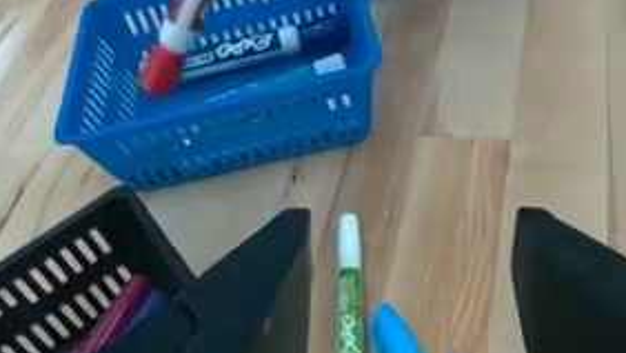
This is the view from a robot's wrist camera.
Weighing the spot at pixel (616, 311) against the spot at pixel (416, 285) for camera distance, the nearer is the spot at pixel (616, 311).
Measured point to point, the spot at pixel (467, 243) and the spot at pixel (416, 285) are 29 millimetres apart.
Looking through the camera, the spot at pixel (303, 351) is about 97 millimetres away.
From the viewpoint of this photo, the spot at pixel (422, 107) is 365 millimetres away.
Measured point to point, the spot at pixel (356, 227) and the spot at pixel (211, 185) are 86 millimetres apart.
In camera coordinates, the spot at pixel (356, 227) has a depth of 320 millimetres.
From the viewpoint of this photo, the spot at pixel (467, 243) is 308 millimetres away.
